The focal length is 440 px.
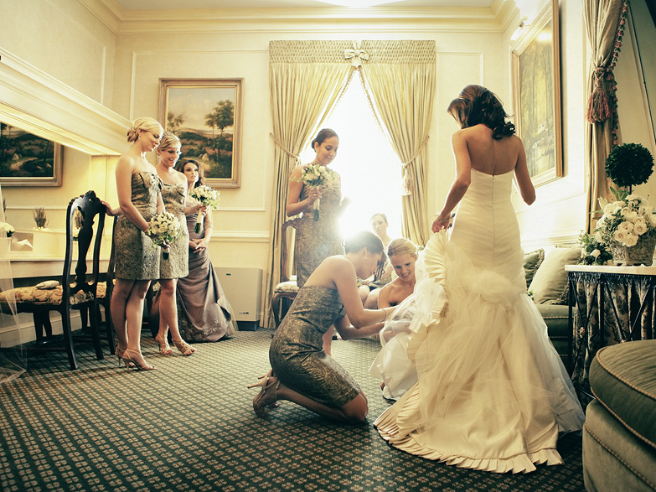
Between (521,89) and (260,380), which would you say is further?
(521,89)

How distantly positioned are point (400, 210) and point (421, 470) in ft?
14.9

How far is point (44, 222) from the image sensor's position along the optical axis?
460 cm

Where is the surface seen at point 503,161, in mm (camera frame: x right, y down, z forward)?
(945, -454, 2373)

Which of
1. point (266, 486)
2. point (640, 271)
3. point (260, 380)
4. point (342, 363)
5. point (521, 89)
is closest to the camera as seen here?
point (266, 486)

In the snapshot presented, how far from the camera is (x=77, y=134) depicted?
16.1 ft

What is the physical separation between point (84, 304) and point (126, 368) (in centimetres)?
70

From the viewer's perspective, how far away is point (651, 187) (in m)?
2.81

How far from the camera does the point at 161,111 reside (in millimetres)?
6189

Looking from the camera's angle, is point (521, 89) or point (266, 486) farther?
point (521, 89)

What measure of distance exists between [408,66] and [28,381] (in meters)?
5.49

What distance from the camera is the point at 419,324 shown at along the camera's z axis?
7.10ft

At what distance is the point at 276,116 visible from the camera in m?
6.12

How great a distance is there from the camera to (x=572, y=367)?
8.21 ft

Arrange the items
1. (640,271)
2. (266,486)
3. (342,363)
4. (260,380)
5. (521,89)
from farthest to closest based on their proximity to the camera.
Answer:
(521,89) → (342,363) → (260,380) → (640,271) → (266,486)

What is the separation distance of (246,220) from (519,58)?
4.03 metres

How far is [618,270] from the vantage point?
211cm

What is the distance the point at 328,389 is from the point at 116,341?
3.09 metres

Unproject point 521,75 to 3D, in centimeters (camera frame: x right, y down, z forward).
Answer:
(231, -204, 528)

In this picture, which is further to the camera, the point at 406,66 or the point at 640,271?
the point at 406,66

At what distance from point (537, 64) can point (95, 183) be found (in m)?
5.41

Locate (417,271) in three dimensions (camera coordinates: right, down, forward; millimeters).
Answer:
(525, 152, 2594)

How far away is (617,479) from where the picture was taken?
1287mm
